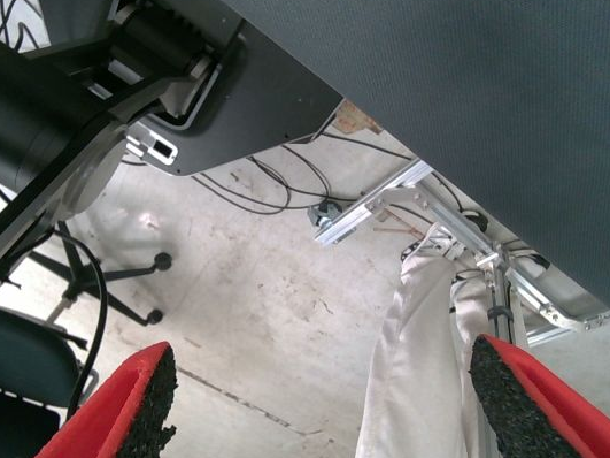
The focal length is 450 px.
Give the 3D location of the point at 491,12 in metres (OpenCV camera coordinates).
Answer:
(0.060, -0.069, 0.147)

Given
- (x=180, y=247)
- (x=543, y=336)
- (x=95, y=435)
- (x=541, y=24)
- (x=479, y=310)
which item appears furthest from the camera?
(x=180, y=247)

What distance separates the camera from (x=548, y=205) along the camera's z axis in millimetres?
187

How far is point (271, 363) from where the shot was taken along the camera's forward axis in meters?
2.140

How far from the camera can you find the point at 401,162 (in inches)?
49.28

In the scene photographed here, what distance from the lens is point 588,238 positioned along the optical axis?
193mm

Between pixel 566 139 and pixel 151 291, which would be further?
pixel 151 291

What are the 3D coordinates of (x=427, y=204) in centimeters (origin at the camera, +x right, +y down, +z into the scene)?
(30.6, -6.1, 112.6)

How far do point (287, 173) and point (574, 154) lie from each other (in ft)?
3.998

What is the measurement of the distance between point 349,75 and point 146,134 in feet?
2.809

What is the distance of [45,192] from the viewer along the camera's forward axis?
1.235 ft

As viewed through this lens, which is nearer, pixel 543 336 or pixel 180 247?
pixel 543 336

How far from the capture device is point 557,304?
1305 mm

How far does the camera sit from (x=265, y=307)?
1.850m

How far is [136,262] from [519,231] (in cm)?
187.1

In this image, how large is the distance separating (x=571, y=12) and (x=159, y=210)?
1.603m

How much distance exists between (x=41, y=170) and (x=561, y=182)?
0.424m

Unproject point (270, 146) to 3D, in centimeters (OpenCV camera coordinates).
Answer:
(-7.1, -16.6, 90.8)

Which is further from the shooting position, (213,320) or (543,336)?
(213,320)

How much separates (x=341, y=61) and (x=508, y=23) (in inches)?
2.20

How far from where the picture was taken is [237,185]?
1.454 metres

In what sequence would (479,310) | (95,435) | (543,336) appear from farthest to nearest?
(543,336) > (479,310) > (95,435)

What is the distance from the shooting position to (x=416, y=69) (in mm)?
163
